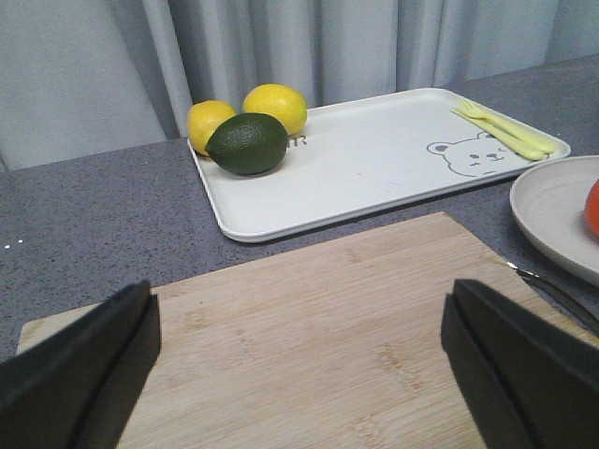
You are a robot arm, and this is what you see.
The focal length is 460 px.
The green lime near x=248, y=144: how wide? A rough figure will do. 8 centimetres
Is it the white tray near x=371, y=154 or the wooden cutting board near x=306, y=346 that's farther from the camera? The white tray
From the wide off-white plate near x=547, y=195, how far is the wooden cutting board near x=306, y=346? A rough figure will do. 28 centimetres
the depth at the green lime near x=248, y=144? A rough figure will do. 46 centimetres
